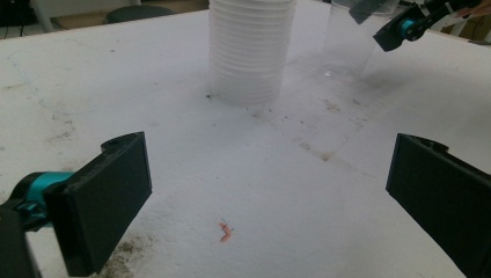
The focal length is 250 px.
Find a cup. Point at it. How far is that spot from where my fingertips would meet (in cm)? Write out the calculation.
Where the fingertips would meet: pixel (267, 155), depth ≈ 11.4 cm
Cup: pixel (249, 22), depth ≈ 18.5 cm
Forward = object depth - fingertip depth = 18.5 - 11.4 = 7.1 cm
Right of the fingertips ≈ -0.7 cm
Down from the fingertips ≈ -9.3 cm
Straight-line distance = √(forward² + right² + down²) = √(7.1² + (-0.7)² + (-9.3)²) = 11.7 cm
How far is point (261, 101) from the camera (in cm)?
23.0
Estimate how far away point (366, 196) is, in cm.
16.1
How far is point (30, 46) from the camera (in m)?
0.29
